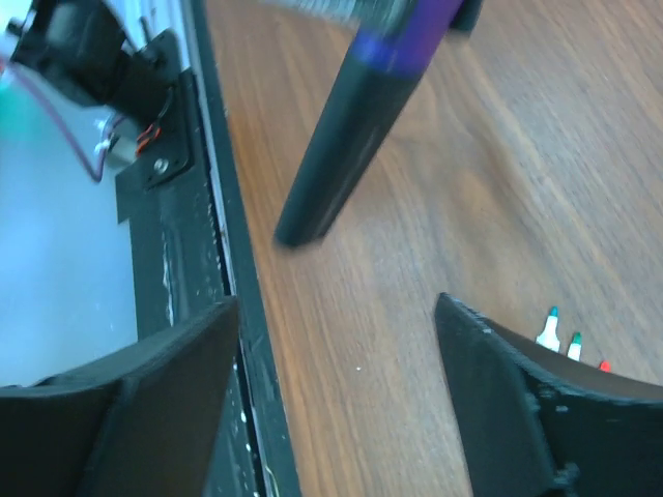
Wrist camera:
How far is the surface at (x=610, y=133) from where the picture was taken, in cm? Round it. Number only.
25
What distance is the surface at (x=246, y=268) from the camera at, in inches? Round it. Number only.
14
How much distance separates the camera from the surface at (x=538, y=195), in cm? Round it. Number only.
27
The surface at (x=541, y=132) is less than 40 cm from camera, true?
yes
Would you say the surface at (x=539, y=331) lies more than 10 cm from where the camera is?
yes
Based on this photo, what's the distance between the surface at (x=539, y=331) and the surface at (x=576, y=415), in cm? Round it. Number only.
21
